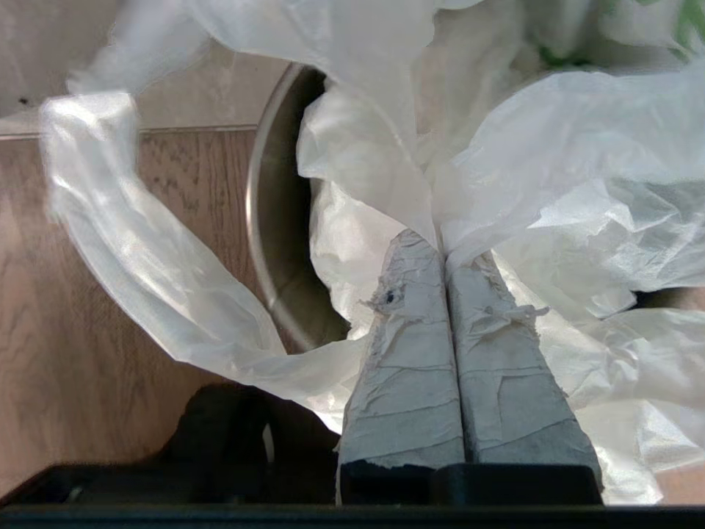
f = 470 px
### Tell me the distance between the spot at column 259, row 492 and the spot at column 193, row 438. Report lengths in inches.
4.3 inches

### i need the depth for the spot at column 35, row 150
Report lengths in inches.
22.4 inches

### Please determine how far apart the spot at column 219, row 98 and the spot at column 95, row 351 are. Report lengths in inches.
13.8 inches

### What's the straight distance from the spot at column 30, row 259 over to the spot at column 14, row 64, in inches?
8.6 inches

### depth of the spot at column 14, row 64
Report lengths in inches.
21.5 inches

